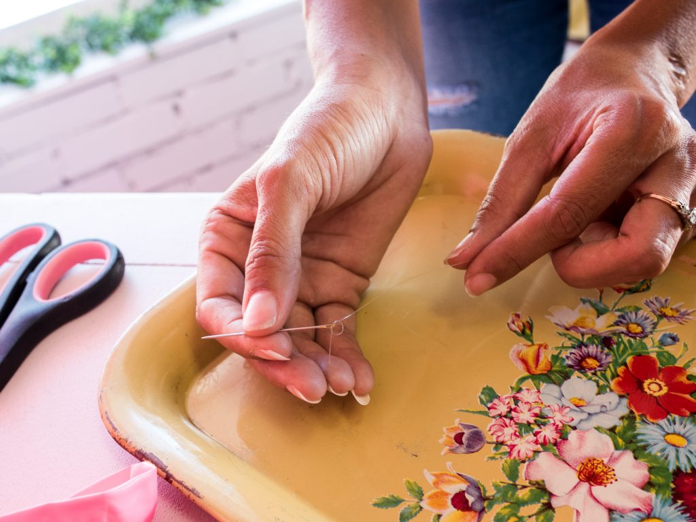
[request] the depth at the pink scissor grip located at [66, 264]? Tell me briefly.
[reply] 17.6 inches or so.
